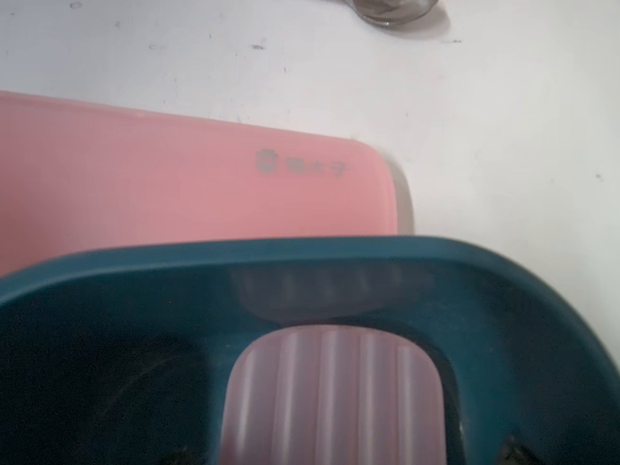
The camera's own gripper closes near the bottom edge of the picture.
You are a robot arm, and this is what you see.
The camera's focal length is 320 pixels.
the move, not forward, that aims the claw at the ribbed pink pencil case near (333,391) (inches)? Answer in JSON. Count left and up as positive.
Answer:
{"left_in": 0.2, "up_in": 0.4}
After a 1.2 inches push forward along its pointing axis, is the end effector still shy of the ribbed pink pencil case near (333,391)? Answer in JSON.
Answer:
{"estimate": false}
